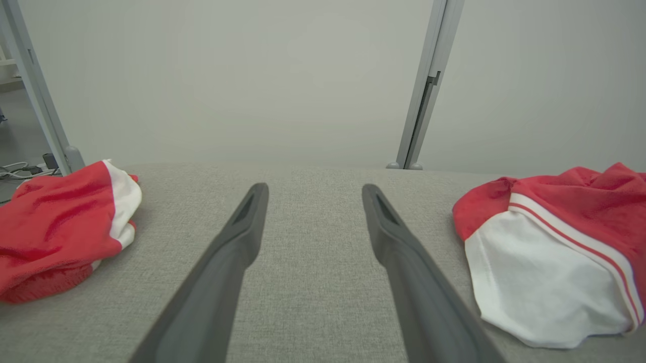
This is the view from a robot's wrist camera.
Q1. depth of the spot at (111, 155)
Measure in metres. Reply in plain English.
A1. The distance between the lens and the spot at (111, 155) is 0.725 metres.

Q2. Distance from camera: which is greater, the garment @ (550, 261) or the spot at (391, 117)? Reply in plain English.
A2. Between the garment @ (550, 261) and the spot at (391, 117), the object deeper in the scene is the spot at (391, 117).

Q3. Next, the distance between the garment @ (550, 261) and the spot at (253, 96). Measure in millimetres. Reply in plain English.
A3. As the crow flies, the garment @ (550, 261) to the spot at (253, 96) is 646 millimetres.

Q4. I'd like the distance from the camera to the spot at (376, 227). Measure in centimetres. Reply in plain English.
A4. The camera is separated from the spot at (376, 227) by 8.2 centimetres.

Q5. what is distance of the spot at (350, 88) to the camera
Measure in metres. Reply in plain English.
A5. The z-distance from the camera to the spot at (350, 88) is 0.638 metres.

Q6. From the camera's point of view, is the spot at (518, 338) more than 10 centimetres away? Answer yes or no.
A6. Yes.

